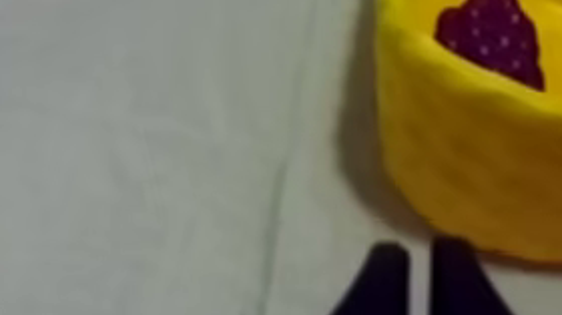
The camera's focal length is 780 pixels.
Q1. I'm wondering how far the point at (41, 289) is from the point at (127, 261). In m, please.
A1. 0.038

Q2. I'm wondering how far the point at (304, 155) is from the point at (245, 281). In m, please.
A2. 0.073

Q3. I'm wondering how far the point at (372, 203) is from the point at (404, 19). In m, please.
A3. 0.108

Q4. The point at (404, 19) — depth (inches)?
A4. 10.2

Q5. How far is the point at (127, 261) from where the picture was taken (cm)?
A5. 31.1

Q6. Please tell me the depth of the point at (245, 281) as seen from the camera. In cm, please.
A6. 31.1

